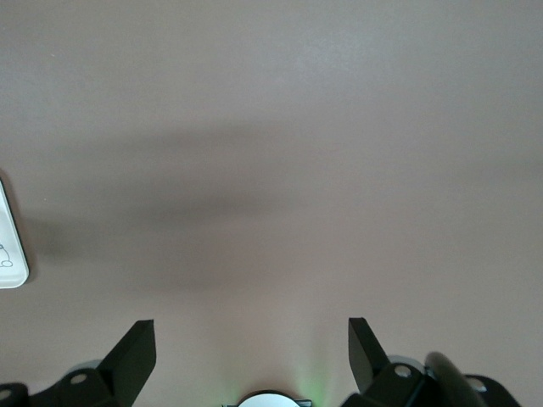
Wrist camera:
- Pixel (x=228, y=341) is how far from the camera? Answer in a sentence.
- That's 624 mm.
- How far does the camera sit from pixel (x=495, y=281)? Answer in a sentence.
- Pixel (x=495, y=281) sits about 591 mm away.
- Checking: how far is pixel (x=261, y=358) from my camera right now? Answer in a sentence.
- Pixel (x=261, y=358) sits about 639 mm away.
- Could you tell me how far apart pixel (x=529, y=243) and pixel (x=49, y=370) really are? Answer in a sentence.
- My estimate is 928 mm.
